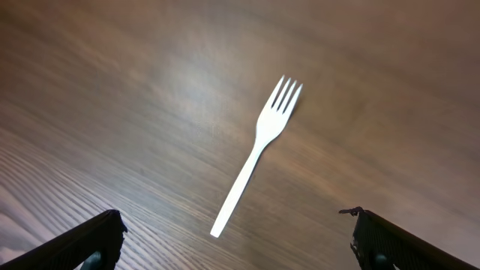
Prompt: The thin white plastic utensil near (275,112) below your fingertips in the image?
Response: No.

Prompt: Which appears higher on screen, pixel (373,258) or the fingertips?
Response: The fingertips are higher in the image.

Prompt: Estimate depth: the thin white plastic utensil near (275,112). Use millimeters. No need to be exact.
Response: Somewhere near 245 mm.

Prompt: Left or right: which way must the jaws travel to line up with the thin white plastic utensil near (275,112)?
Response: Hmm, right.

